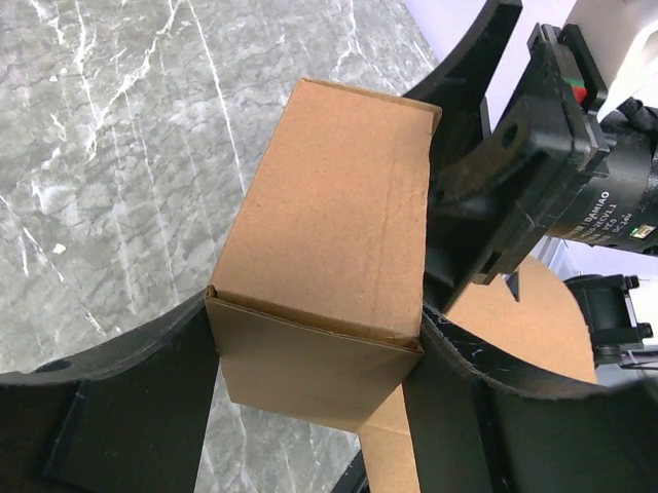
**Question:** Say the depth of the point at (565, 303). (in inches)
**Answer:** 11 inches

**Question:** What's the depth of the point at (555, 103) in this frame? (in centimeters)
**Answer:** 12 centimeters

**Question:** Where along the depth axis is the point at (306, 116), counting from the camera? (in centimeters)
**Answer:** 15 centimeters

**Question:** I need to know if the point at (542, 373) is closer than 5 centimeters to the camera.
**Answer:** no

